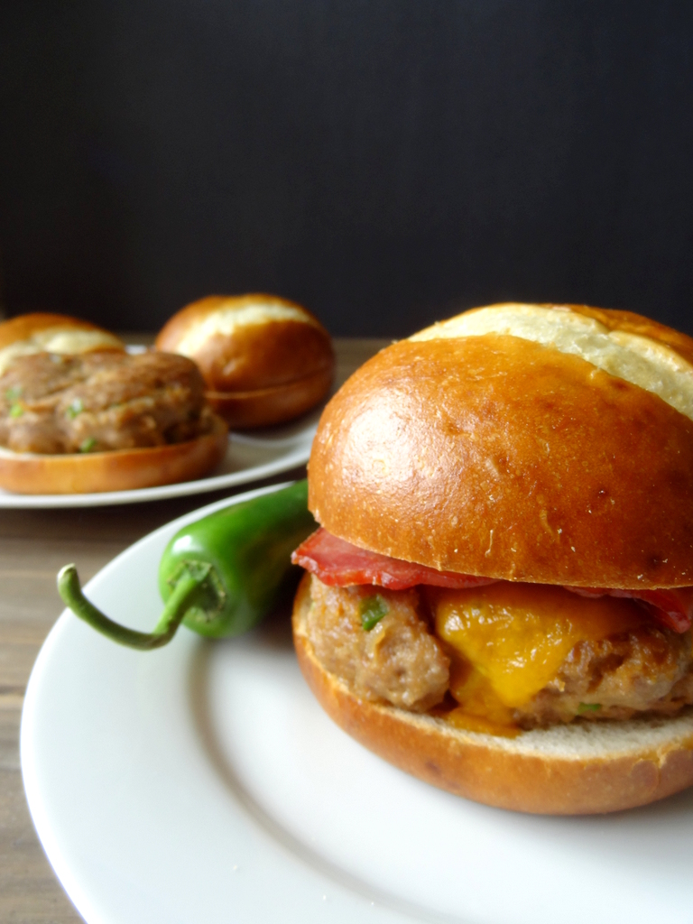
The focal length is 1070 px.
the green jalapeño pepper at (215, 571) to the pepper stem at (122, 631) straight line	40 mm
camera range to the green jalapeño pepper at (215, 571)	292 mm
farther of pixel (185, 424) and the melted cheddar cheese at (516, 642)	Pixel (185, 424)
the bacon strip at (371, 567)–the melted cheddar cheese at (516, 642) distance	38 mm
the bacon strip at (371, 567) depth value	246 mm
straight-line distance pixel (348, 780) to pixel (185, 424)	193 mm
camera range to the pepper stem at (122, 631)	259 mm
